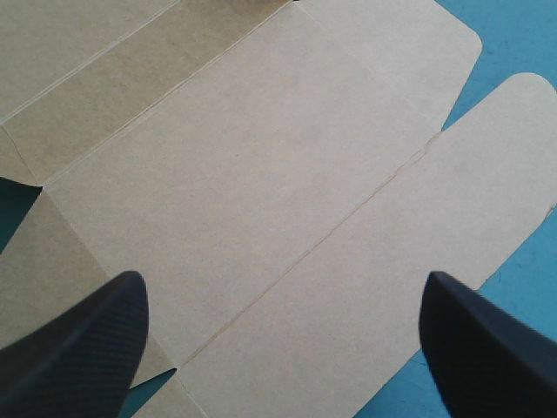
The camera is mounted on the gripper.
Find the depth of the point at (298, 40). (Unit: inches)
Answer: 15.7 in.
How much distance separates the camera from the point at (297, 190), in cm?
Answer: 34.2 cm.
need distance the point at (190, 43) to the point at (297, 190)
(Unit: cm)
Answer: 18.1 cm.
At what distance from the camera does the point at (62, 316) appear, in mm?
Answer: 93 mm.
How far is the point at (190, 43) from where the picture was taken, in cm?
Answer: 40.6 cm.
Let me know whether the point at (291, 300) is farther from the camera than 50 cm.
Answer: No.
